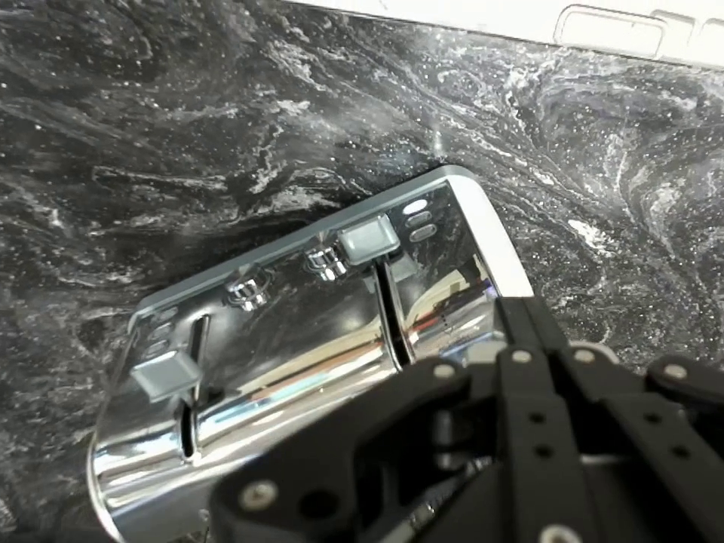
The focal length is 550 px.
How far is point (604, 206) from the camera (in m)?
0.44
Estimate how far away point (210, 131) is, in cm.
35.6
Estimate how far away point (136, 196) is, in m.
0.37
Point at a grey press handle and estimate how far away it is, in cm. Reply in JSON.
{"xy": [369, 239], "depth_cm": 33.5}
